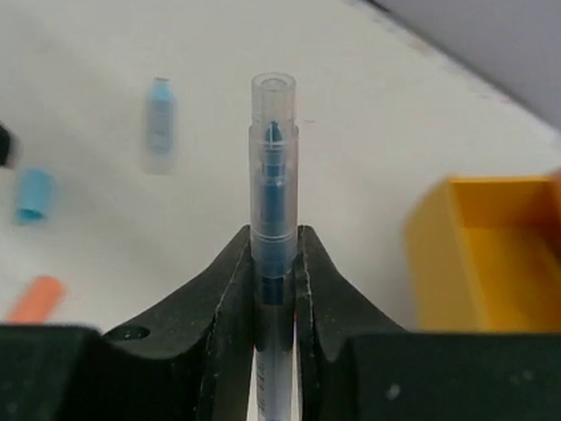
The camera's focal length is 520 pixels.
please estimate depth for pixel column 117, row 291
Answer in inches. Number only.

16.7

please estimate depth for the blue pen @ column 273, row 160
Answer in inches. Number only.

4.1

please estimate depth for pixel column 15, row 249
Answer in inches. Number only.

16.8

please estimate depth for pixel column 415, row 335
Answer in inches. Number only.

1.4

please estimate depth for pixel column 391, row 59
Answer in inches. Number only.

22.5

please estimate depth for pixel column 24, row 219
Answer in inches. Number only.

17.2

